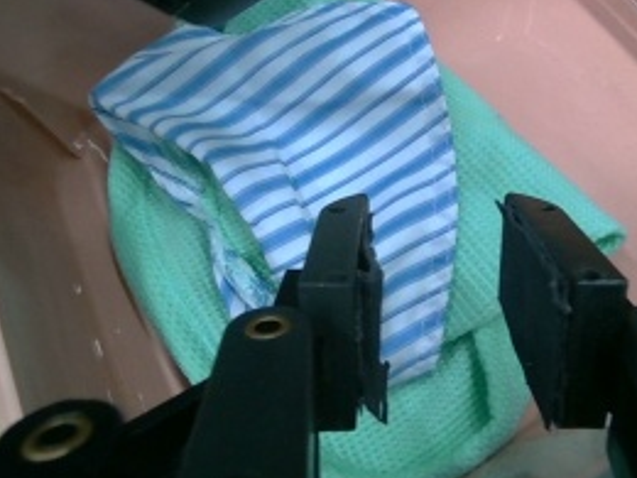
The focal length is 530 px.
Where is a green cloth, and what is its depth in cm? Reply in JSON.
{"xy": [454, 410], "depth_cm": 15.6}
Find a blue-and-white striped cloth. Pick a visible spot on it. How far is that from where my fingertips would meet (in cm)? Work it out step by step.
Where the fingertips would meet: pixel (433, 231), depth ~ 11.2 cm
Blue-and-white striped cloth: pixel (300, 104), depth ~ 17.4 cm
Ahead = object depth - fingertip depth = 17.4 - 11.2 = 6.2 cm
Right of the fingertips ~ -3.9 cm
Down from the fingertips ~ -3.8 cm
Distance = sqrt(ahead**2 + right**2 + down**2) = sqrt(6.2**2 + (-3.9)**2 + (-3.8)**2) = 8.3 cm
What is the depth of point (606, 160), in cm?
20.3
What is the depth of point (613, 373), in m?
0.072
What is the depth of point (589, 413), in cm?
7.3
